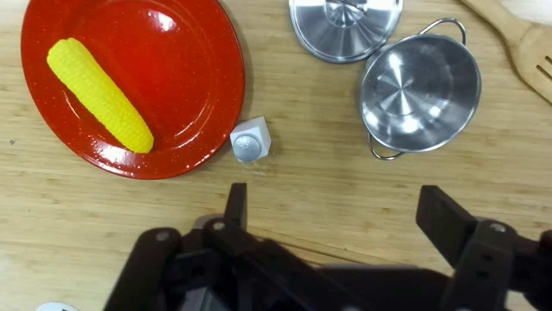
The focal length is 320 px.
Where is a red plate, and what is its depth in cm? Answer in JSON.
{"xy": [161, 43], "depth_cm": 36.8}
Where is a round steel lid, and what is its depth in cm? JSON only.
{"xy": [343, 28], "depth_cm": 35.5}
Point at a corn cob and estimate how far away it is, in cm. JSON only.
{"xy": [73, 65], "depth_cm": 33.2}
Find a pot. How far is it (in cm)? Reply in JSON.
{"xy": [420, 81], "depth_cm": 35.6}
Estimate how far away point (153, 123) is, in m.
0.404
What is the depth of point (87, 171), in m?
0.436
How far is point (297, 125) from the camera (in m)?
0.403
